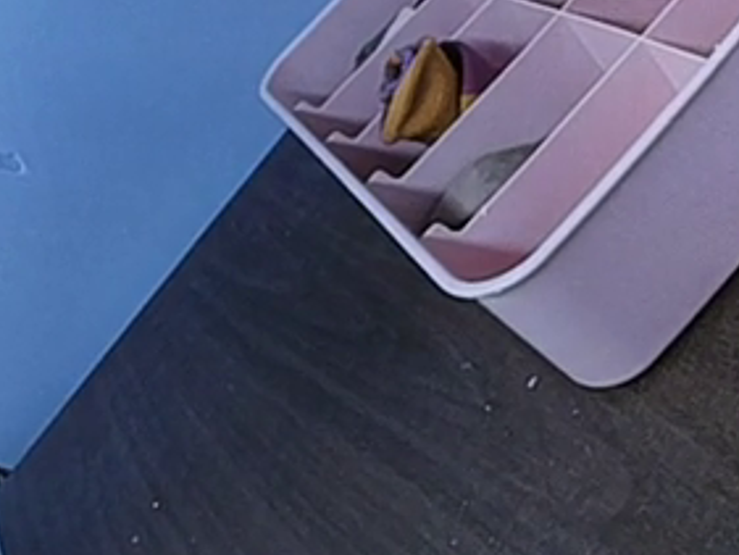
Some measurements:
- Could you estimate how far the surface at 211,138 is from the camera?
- 70.9 cm.
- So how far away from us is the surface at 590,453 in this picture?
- 31.3 cm.
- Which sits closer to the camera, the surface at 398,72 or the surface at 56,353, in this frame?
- The surface at 398,72.
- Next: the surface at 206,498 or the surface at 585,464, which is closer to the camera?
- The surface at 585,464.
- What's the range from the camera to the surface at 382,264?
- 47.8 cm.
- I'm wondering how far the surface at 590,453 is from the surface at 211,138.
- 48.1 cm.
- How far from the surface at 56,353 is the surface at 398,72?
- 42.7 cm.
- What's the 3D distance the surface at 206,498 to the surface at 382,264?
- 15.5 cm.
